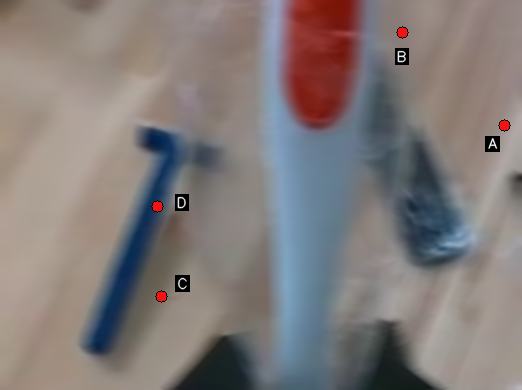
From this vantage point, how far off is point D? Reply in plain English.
I'd say 32.8 centimeters.

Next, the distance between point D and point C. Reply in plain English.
Around 4.3 centimeters.

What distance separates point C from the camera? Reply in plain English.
The camera is 31.8 centimeters from point C.

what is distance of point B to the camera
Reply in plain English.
36.7 centimeters from the camera.

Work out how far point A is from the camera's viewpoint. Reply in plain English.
Approximately 36.0 centimeters.

